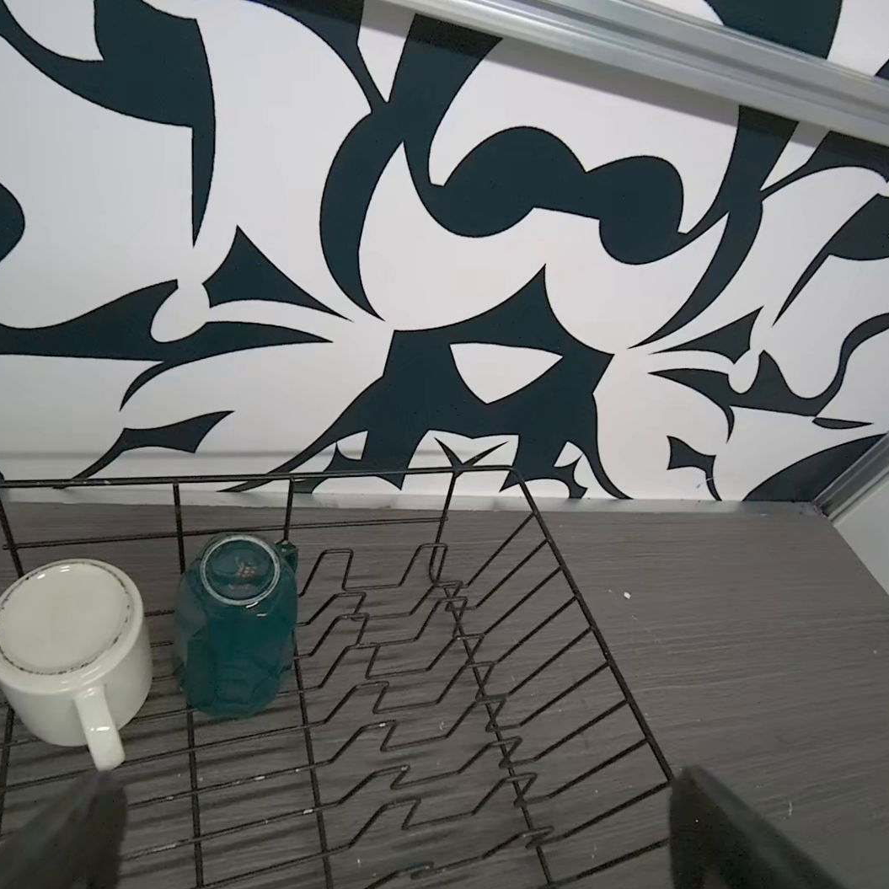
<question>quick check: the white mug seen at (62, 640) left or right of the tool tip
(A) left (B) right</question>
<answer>(A)</answer>
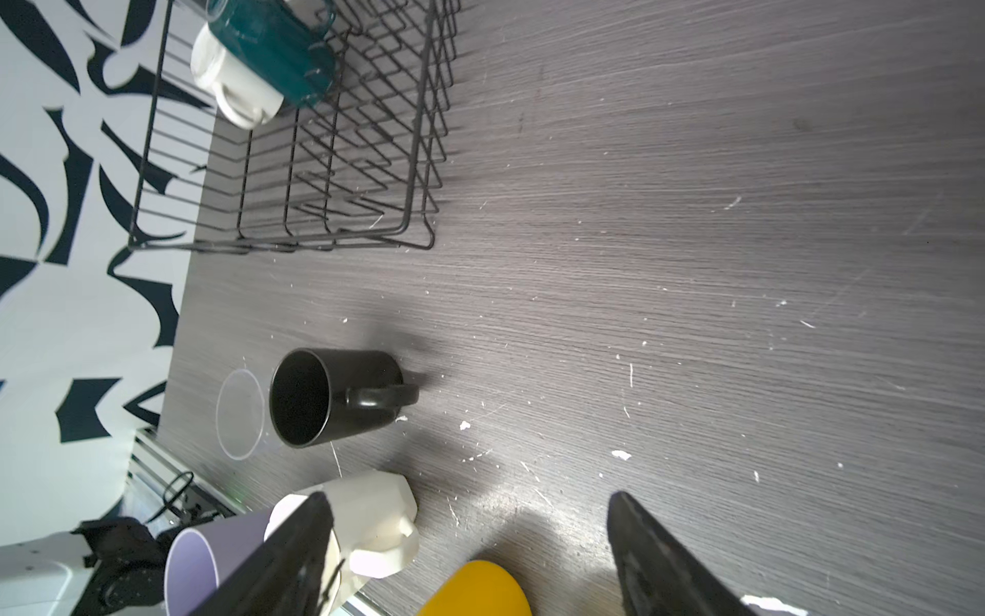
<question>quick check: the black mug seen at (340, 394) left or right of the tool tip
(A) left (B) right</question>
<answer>(A)</answer>
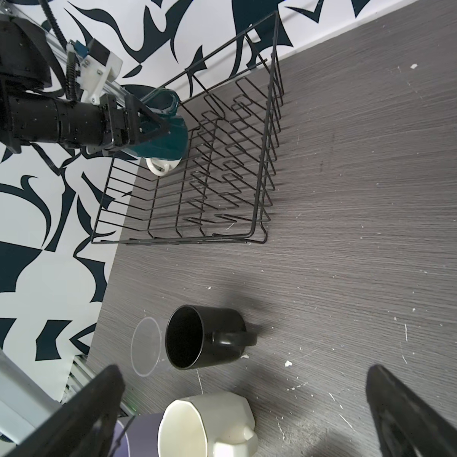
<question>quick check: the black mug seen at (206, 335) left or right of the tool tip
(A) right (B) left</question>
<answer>(B)</answer>
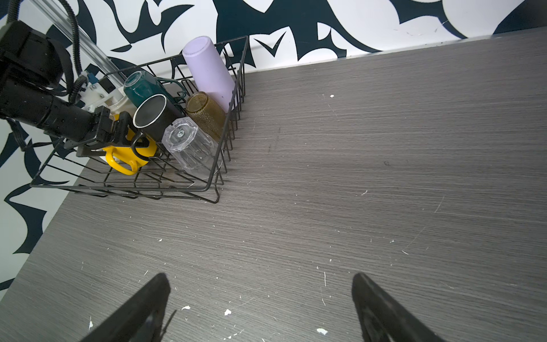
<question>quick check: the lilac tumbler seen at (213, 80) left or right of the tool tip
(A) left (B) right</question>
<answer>(A)</answer>
